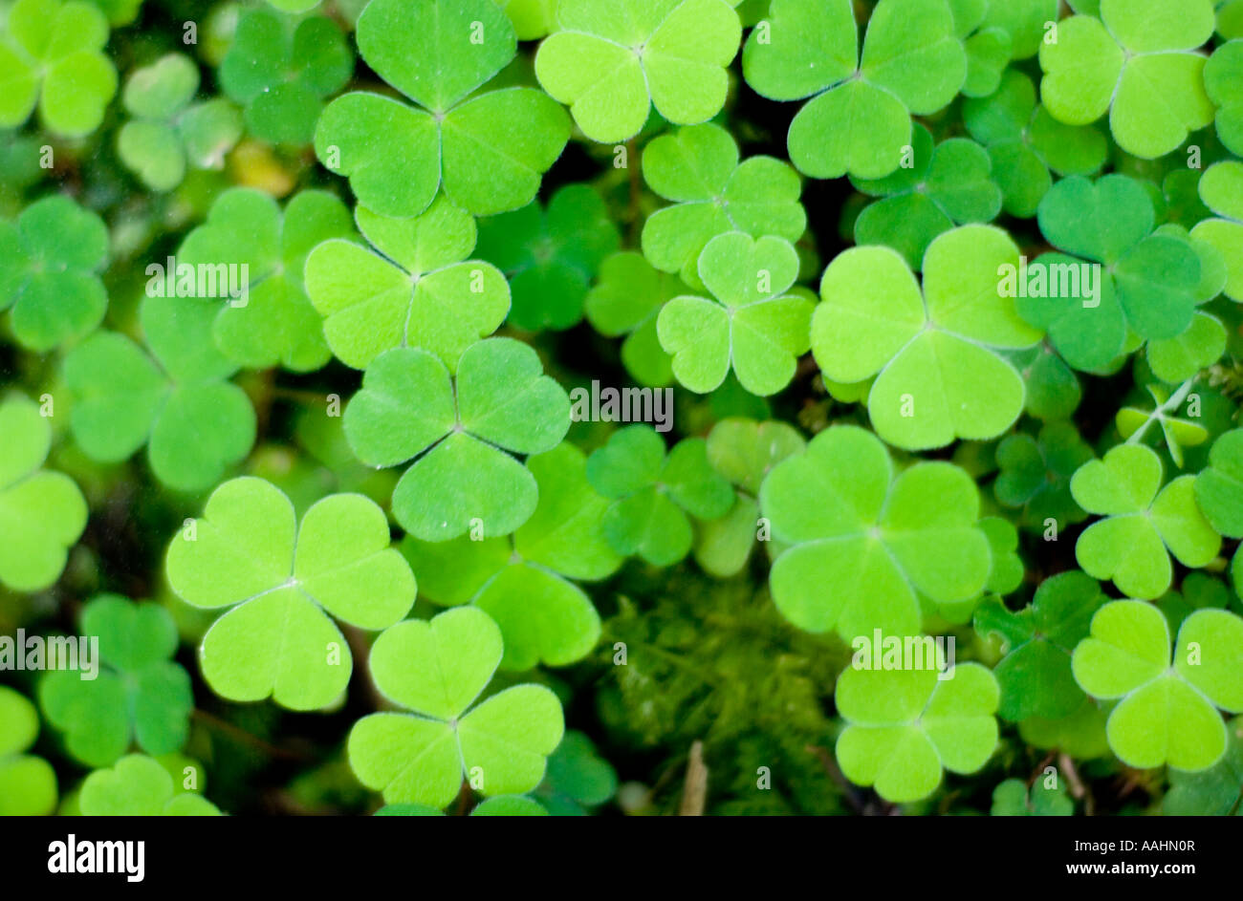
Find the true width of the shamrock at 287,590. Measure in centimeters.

Approximately 2.8 cm.

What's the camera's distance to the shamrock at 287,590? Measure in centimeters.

Somewhere near 12.2 cm.

